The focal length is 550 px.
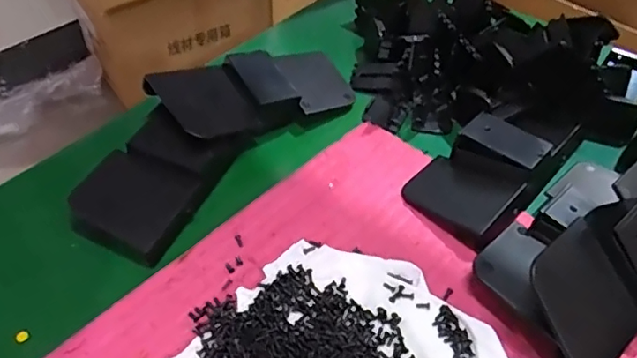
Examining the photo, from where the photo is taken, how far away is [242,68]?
44.7cm

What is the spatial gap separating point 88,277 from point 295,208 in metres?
0.146

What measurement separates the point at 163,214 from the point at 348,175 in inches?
5.35

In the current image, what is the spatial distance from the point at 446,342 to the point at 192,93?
25.3 centimetres

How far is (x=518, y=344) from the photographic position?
12.49 inches

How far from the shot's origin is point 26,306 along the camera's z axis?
358mm

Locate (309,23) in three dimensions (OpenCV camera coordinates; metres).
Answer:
(-0.010, -0.160, 0.565)

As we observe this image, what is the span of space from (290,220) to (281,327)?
0.085 metres

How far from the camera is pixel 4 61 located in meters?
1.708

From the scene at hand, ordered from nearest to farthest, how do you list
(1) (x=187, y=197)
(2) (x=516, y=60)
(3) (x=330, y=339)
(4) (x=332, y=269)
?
(3) (x=330, y=339)
(4) (x=332, y=269)
(1) (x=187, y=197)
(2) (x=516, y=60)

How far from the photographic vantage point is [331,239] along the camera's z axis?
365 mm

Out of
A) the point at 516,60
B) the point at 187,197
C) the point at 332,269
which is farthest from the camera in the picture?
the point at 516,60

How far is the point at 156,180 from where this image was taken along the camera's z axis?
38.0 cm

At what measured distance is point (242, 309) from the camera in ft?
1.061

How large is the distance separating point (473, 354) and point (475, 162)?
160 mm

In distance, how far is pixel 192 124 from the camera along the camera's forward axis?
399 millimetres

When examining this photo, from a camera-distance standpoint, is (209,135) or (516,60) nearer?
(209,135)

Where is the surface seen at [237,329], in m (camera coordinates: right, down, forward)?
(-0.046, 0.085, 0.311)

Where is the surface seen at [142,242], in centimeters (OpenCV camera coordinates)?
(-11.4, 4.1, 35.6)

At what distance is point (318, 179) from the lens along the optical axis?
40.8cm

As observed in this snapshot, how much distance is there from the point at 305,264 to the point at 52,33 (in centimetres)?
169.2

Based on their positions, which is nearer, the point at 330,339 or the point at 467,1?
the point at 330,339

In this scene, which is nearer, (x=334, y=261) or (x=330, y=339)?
(x=330, y=339)
